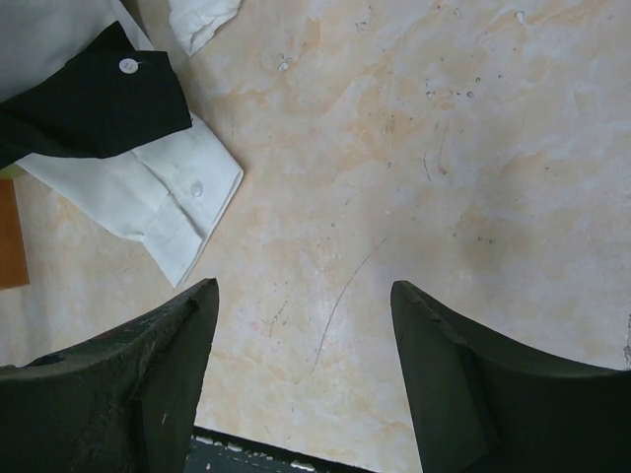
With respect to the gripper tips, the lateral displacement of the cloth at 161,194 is 12 cm left.
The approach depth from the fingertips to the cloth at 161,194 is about 15 cm.
